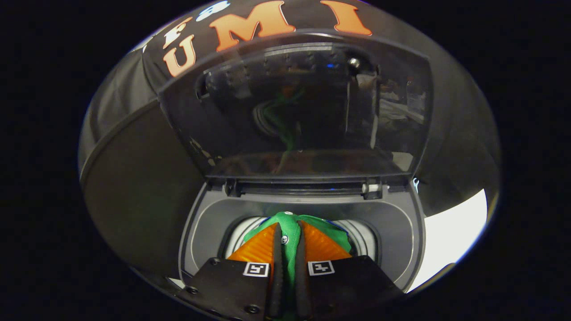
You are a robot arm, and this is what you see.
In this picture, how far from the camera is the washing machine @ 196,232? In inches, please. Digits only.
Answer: 6.8
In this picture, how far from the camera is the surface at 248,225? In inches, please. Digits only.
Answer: 10.0
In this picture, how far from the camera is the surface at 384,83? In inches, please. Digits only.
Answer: 4.0
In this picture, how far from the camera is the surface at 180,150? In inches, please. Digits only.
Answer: 8.5
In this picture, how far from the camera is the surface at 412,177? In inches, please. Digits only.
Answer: 6.6
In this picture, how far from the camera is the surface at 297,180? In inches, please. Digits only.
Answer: 8.5
